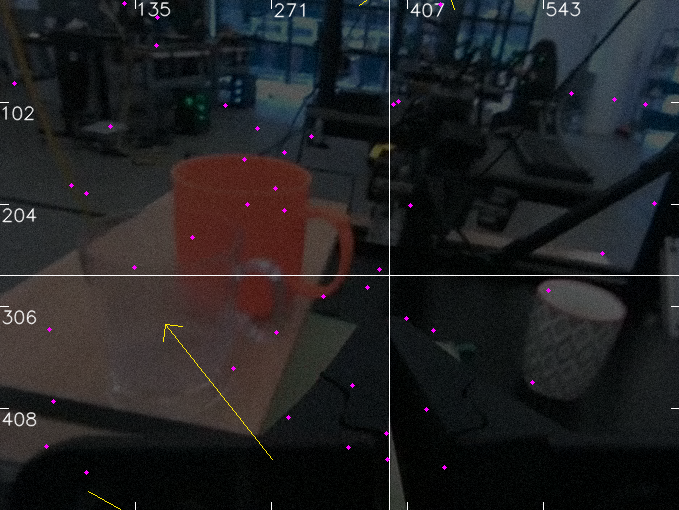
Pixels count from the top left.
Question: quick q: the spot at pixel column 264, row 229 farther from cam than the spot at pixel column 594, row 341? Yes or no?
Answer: No.

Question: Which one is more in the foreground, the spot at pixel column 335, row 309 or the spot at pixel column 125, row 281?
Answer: The spot at pixel column 125, row 281.

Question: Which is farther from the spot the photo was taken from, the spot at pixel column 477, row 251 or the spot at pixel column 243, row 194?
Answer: The spot at pixel column 477, row 251.

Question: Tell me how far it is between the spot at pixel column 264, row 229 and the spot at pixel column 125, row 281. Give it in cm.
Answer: About 9.5 centimetres.

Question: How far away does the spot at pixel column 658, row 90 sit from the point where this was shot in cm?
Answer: About 453.3 centimetres.

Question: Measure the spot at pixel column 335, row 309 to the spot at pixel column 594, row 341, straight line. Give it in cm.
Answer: About 29.5 centimetres.

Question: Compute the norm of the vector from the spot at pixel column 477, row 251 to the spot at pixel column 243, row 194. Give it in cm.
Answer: About 60.0 centimetres.

